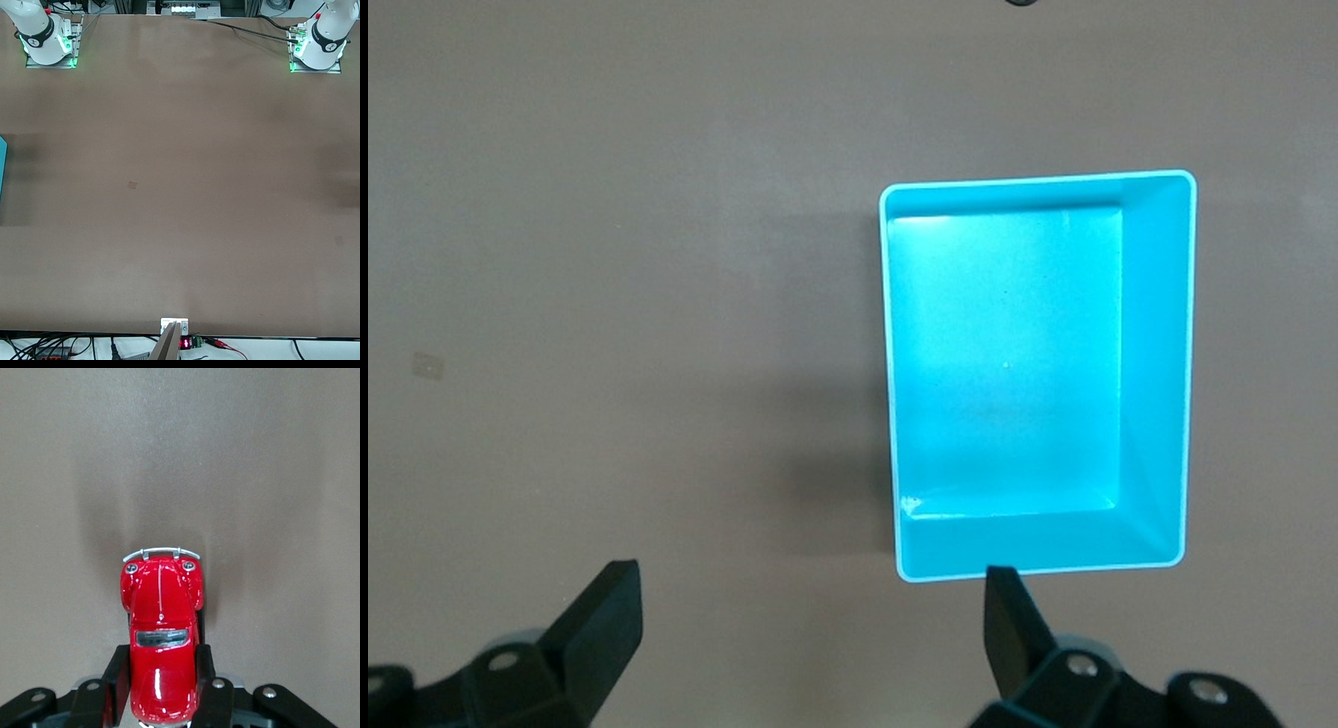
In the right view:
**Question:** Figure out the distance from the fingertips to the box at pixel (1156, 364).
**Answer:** 43.9 cm

